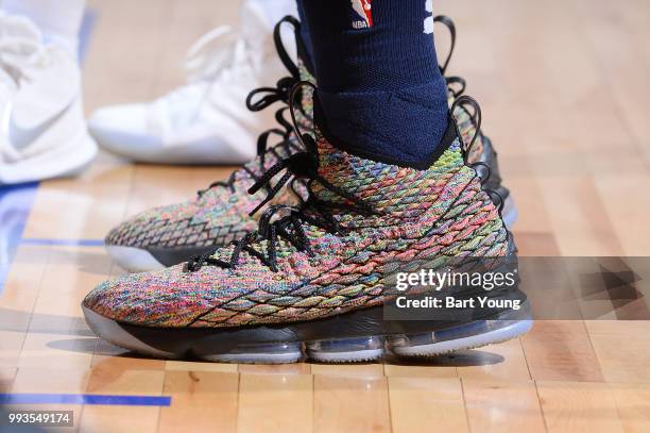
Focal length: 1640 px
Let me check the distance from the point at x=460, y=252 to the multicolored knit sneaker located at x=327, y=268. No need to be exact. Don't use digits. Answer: Ten centimetres.
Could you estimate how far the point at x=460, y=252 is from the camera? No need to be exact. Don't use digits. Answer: One hundred nineteen centimetres.
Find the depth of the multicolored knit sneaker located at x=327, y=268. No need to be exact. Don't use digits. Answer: One hundred nineteen centimetres.
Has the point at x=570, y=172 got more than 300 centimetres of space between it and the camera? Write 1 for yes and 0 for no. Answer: 0
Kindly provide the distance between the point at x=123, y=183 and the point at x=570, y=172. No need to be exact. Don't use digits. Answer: Forty-four centimetres.
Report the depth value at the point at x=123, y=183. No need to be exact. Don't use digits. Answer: One hundred sixty-two centimetres.
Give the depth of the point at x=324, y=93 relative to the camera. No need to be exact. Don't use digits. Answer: One hundred twenty centimetres.
